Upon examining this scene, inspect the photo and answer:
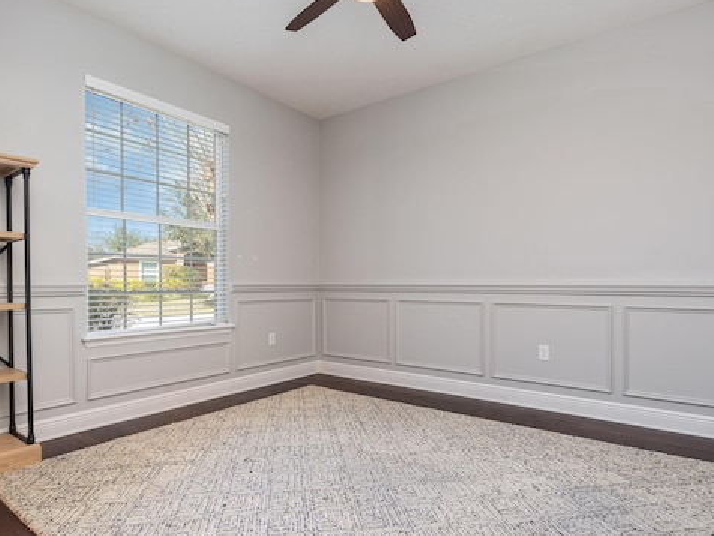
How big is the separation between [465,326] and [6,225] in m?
3.17

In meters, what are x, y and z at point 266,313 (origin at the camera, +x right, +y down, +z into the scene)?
(-0.83, 0.41, 4.18)

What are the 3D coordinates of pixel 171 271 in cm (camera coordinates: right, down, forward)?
(-140, 2, 346)

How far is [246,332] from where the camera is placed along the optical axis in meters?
4.00

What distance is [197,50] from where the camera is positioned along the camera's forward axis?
11.0 feet

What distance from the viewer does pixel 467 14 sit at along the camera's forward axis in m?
2.91

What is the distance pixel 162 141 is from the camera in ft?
11.1

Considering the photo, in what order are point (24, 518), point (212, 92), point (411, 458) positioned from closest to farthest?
point (24, 518) → point (411, 458) → point (212, 92)

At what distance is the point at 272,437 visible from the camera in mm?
2737

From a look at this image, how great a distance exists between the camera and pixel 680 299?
2.86m

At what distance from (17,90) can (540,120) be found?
11.2ft

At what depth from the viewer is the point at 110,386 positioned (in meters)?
3.04

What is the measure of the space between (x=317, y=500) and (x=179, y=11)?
292 centimetres

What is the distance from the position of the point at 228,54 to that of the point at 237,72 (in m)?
0.30

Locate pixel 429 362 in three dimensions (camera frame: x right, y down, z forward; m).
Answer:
(0.63, 0.82, 3.99)

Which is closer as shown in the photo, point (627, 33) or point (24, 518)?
point (24, 518)

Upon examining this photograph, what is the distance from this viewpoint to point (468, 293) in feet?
12.4

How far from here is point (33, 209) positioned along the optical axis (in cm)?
266

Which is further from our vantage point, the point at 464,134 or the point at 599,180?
the point at 464,134

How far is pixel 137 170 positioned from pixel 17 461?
1.91 meters

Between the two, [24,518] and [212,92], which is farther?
[212,92]

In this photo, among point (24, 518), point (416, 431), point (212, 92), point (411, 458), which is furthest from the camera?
point (212, 92)

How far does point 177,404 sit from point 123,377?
49 cm
